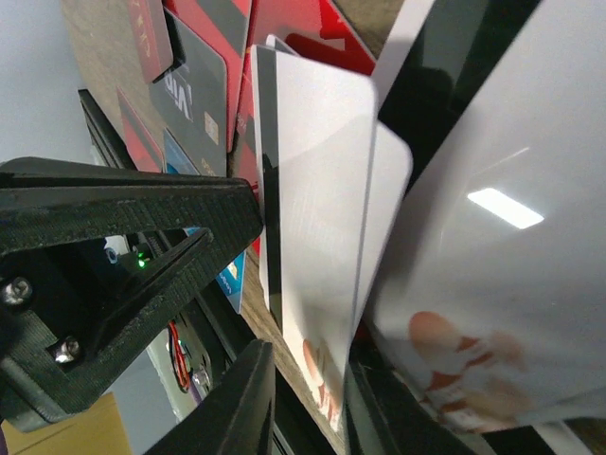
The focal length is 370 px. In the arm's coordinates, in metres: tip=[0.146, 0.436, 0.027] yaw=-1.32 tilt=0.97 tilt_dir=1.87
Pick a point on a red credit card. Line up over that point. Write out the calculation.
Red credit card: at (148, 23)
Spot straight below the gripper: (335, 345)
Gap right in the picture: about -0.117 m
Gap up in the picture: about 0.080 m
Picture right, in the arm's axes = (cos(yaw), sin(yaw)) = (cos(-1.32), sin(-1.32)) = (0.248, -0.969)
Picture up, in the arm's axes = (-sin(yaw), cos(yaw)) = (0.969, 0.248)
Move = gap right * picture right + gap up * picture up = -0.117 * (0.248, -0.969) + 0.080 * (0.969, 0.248) = (0.049, 0.133) m
Goal = tip + move = (0.146, 0.436) + (0.049, 0.133) = (0.195, 0.569) m
Distance to move = sqrt(0.049^2 + 0.133^2) = 0.142 m
Lined up before moving (within 0.02 m)? 0.142 >= 0.02, so no
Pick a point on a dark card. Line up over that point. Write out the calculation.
Dark card: at (187, 97)
Spot straight below the gripper: (335, 345)
Gap right in the picture: about -0.091 m
Gap up in the picture: about 0.054 m
Picture right, in the arm's axes = (cos(yaw), sin(yaw)) = (cos(-1.32), sin(-1.32)) = (0.248, -0.969)
Picture up, in the arm's axes = (-sin(yaw), cos(yaw)) = (0.969, 0.248)
Move = gap right * picture right + gap up * picture up = -0.091 * (0.248, -0.969) + 0.054 * (0.969, 0.248) = (0.030, 0.102) m
Goal = tip + move = (0.146, 0.436) + (0.030, 0.102) = (0.176, 0.538) m
Distance to move = sqrt(0.030^2 + 0.102^2) = 0.106 m
Lined up before moving (within 0.02 m)? 0.106 >= 0.02, so no
